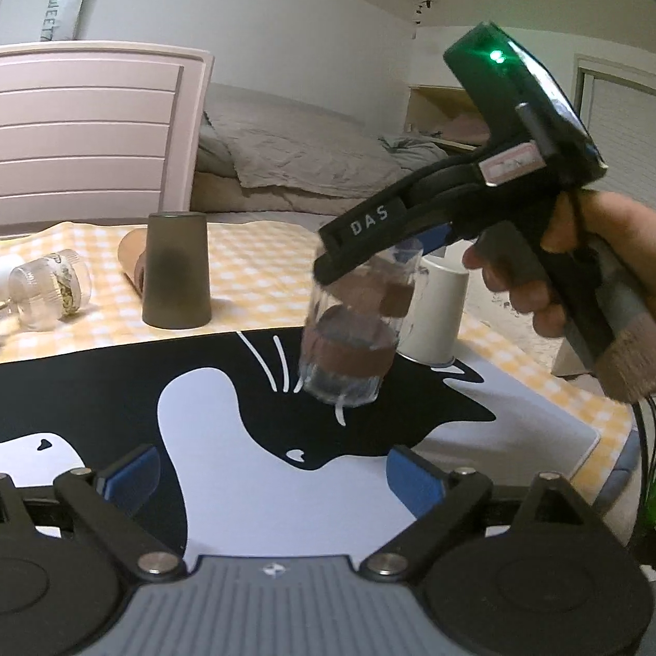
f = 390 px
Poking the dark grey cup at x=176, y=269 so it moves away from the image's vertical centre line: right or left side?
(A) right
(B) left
(A)
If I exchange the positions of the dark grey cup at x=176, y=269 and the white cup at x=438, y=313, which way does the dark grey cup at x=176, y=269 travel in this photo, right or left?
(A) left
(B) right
(B)
